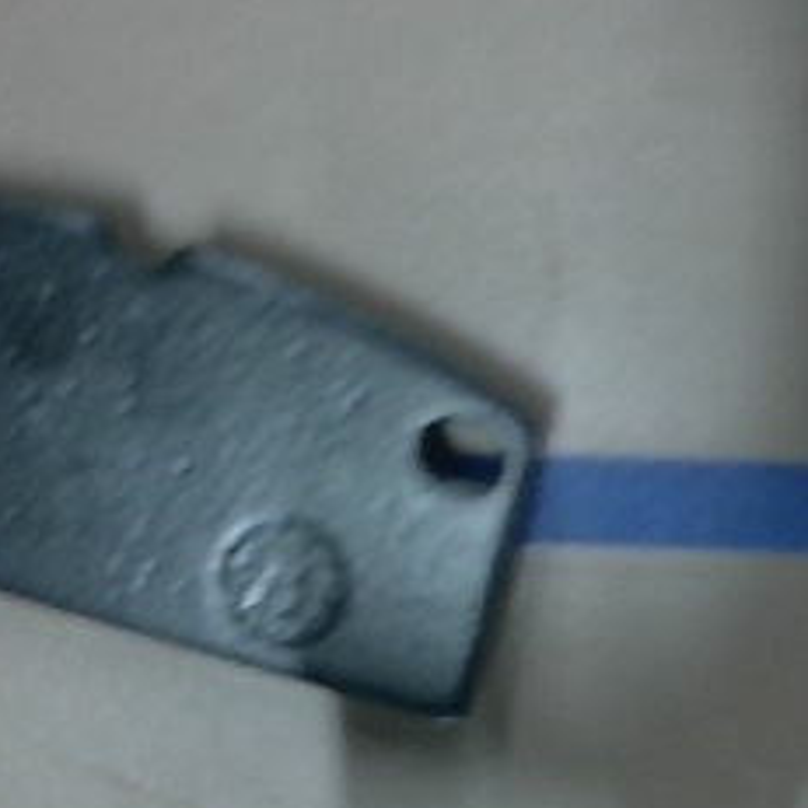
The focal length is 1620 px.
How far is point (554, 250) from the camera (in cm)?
17.3
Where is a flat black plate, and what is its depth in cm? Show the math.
Position in the image: (106, 452)
Edge pixels: (52, 606), (157, 250)
Apparent size = √((157 − 52)² + (606 − 250)²) = 371 px
Physical size ≈ 3.9 cm
Depth = focal length × physical size / apparent size = 1620 × 3.9 / 371 = 17.0 cm
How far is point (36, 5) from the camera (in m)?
0.17
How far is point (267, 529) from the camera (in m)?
0.17
